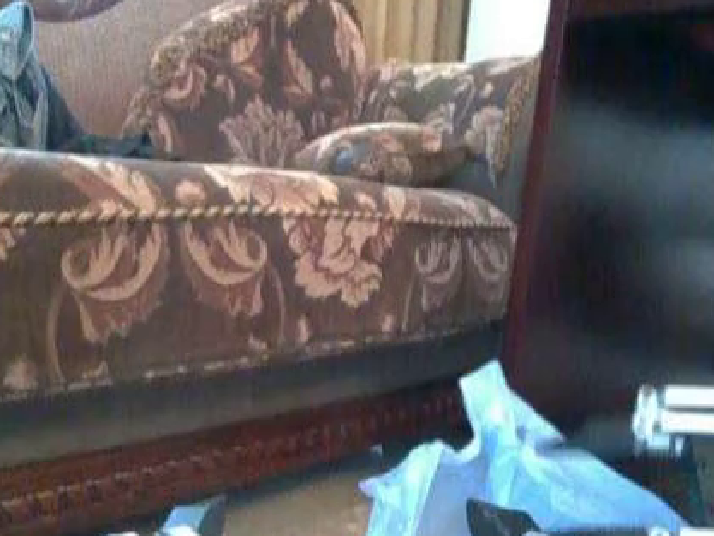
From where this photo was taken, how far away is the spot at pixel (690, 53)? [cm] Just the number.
94.2
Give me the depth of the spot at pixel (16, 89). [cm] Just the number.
103.4
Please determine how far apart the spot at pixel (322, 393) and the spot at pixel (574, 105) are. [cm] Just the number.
54.2
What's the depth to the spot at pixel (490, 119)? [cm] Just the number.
138.0
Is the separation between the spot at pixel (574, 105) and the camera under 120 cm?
Yes.
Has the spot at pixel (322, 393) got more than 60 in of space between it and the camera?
No.
